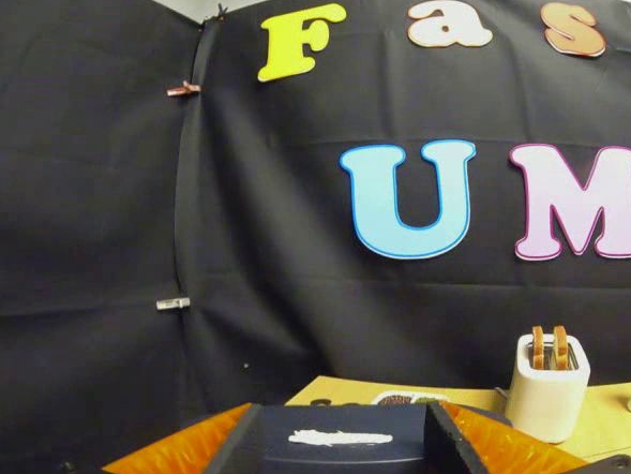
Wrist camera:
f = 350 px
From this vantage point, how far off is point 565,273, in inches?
24.9
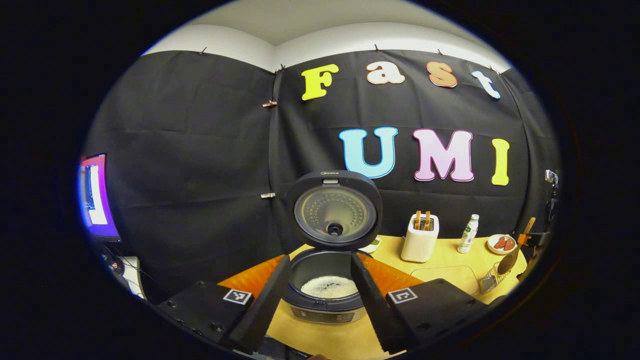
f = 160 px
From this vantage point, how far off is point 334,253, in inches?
16.6
